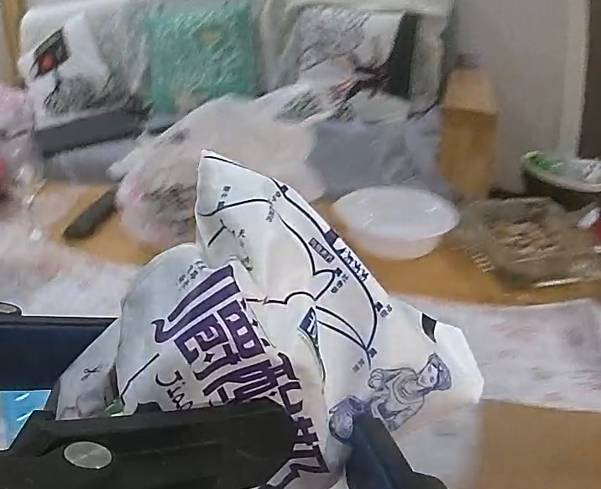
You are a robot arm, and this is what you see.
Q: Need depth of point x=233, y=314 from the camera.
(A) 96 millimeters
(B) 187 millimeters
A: A
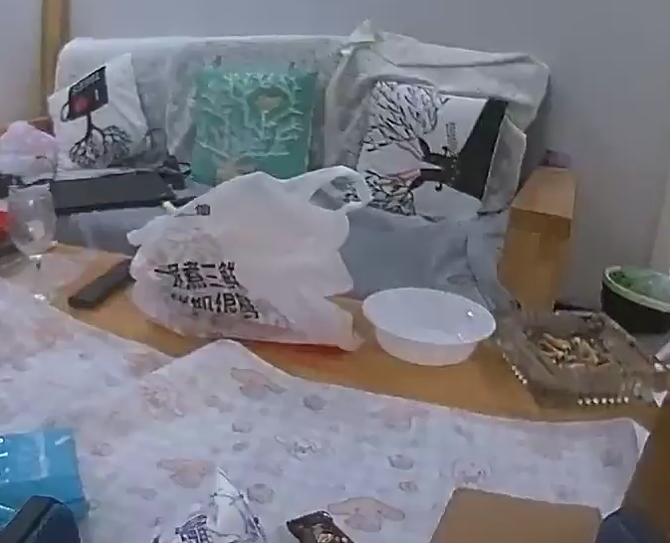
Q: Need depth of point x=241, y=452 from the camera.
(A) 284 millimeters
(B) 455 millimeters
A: B
